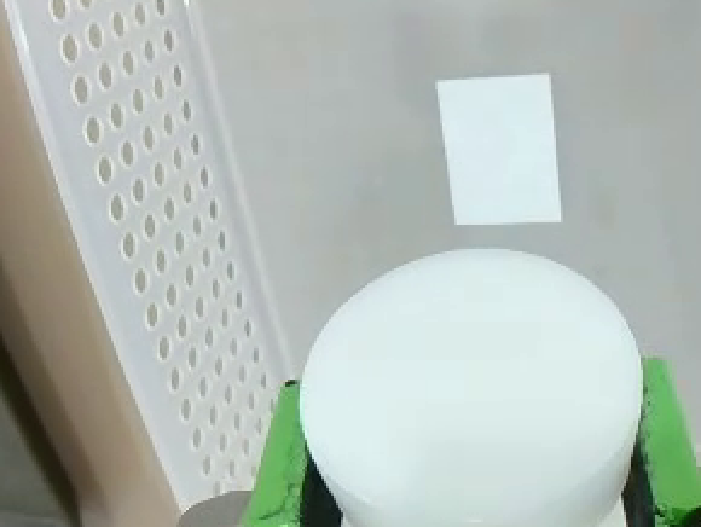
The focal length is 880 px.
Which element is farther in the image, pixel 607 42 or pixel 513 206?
pixel 513 206

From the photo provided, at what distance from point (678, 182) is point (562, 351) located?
0.532 ft

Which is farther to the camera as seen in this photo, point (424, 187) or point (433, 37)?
point (424, 187)

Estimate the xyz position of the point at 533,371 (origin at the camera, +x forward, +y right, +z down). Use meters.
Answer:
(0.125, 0.026, 0.016)

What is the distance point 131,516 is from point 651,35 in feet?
1.091

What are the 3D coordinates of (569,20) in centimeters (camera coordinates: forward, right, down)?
(24.9, 6.4, -7.2)

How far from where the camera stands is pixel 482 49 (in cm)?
26.1

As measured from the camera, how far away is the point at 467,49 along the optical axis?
0.862ft

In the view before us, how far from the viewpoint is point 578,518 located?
0.395ft

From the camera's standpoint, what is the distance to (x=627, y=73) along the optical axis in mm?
253

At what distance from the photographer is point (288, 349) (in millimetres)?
340

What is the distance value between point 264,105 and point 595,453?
0.652 feet

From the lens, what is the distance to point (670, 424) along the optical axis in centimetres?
12.4

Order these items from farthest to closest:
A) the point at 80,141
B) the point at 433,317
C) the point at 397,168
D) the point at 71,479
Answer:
the point at 71,479 → the point at 397,168 → the point at 80,141 → the point at 433,317

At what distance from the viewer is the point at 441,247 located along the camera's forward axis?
30.0 cm

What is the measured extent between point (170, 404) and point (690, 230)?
0.177 m

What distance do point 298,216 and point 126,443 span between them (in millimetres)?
159

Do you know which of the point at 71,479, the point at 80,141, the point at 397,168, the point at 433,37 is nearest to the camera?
the point at 80,141

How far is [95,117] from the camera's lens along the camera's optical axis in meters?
0.242

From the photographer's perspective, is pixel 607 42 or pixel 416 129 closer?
pixel 607 42

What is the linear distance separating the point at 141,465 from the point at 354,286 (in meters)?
0.158

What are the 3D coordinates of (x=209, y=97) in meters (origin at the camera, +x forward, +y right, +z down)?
(0.293, -0.049, -0.055)

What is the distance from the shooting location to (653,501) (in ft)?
0.363
